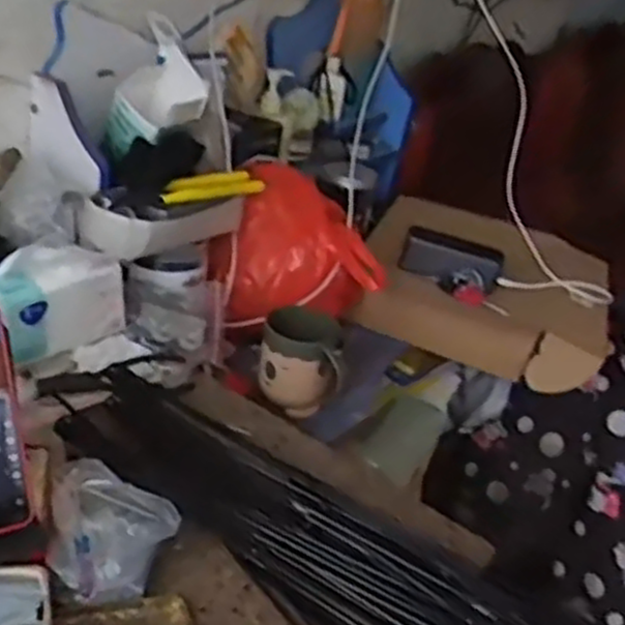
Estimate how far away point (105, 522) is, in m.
0.597
